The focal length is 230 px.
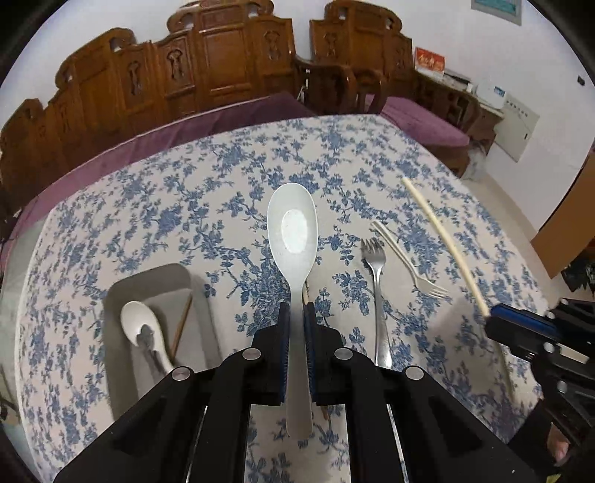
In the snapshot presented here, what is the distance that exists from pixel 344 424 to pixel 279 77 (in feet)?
4.236

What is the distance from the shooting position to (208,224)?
32.1cm

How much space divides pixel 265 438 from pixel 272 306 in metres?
0.148

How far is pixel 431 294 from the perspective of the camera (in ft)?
0.846

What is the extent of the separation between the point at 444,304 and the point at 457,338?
5.0 centimetres

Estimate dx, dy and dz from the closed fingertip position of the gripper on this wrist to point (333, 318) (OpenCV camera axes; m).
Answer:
(0.041, 0.038, 0.113)

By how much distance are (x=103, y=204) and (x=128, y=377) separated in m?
0.388

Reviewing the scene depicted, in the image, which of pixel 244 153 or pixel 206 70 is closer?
pixel 244 153

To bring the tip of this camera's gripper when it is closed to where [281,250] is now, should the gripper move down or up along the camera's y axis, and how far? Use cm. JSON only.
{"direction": "up", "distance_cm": 3.7}

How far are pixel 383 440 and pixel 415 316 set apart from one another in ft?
0.777

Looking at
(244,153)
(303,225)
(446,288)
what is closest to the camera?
(303,225)

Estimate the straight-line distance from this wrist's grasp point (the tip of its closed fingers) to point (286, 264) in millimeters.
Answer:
34

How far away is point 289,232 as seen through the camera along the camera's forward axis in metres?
0.155

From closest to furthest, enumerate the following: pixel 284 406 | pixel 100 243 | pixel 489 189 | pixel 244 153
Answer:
pixel 284 406
pixel 100 243
pixel 244 153
pixel 489 189

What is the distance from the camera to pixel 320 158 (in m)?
0.421

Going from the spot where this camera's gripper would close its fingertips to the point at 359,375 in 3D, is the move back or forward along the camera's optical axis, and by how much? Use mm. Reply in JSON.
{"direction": "back", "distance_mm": 63}

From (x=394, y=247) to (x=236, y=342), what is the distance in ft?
0.773

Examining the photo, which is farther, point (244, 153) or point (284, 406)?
point (244, 153)

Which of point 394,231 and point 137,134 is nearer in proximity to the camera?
point 394,231

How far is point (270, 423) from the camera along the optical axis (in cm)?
17.9

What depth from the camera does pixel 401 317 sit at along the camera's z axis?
243mm

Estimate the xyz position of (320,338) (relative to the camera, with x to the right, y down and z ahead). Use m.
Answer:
(0.010, 0.036, 0.091)

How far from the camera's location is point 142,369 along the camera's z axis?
0.642ft

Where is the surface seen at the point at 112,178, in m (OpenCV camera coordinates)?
(-0.466, -0.187, 0.414)

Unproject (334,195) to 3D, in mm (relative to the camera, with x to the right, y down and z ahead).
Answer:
(60, -92, 357)

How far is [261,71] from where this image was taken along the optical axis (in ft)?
2.824

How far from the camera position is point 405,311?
24.7cm
